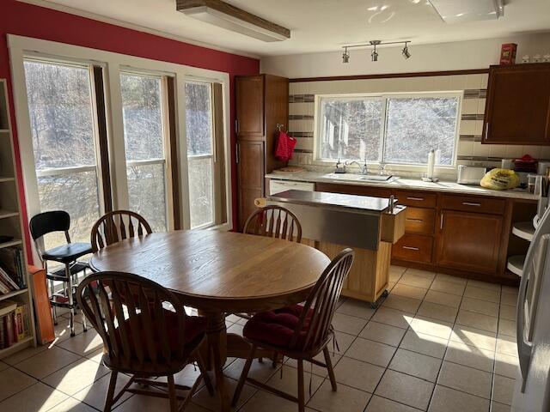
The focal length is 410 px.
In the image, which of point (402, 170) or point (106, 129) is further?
point (402, 170)

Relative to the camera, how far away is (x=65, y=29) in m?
3.13

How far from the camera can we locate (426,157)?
470 cm

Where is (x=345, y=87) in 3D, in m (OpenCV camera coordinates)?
(0.85, -1.42, 4.97)

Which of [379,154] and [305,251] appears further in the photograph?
[379,154]

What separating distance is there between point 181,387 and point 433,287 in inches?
101

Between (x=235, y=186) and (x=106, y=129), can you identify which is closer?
(x=106, y=129)

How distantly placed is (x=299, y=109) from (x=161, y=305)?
4.05 meters

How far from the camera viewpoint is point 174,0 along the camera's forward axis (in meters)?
2.89

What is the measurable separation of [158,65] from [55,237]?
1826 mm

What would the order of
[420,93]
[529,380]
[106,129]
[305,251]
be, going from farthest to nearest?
[420,93] > [106,129] > [305,251] > [529,380]

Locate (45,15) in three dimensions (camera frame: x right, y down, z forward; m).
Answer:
(-1.66, -1.37, 2.98)

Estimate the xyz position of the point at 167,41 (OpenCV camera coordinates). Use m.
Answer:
(-1.05, -1.60, 4.03)

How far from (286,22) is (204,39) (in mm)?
1135

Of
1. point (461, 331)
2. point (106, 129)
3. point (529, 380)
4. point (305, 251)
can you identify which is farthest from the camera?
point (106, 129)

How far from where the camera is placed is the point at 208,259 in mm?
2338

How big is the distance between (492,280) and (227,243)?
9.01 feet

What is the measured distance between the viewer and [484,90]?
13.9 feet

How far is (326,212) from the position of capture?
332 centimetres

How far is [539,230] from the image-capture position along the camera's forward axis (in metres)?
1.37

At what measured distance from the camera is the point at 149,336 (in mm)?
1758

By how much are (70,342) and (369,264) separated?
7.46 ft

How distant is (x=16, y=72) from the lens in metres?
2.84
